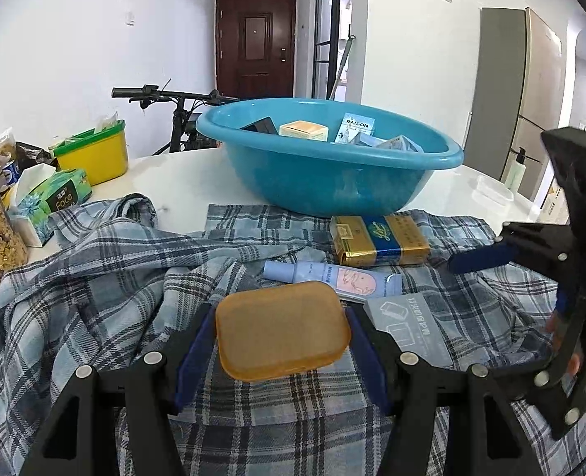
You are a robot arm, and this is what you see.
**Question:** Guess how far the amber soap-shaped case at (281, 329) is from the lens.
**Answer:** 10.4 cm

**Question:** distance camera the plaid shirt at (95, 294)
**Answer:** 15.4 cm

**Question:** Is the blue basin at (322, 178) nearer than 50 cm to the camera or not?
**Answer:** yes

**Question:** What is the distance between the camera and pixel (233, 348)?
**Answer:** 9.6 cm

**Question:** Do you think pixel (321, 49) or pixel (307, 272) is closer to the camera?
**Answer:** pixel (307, 272)

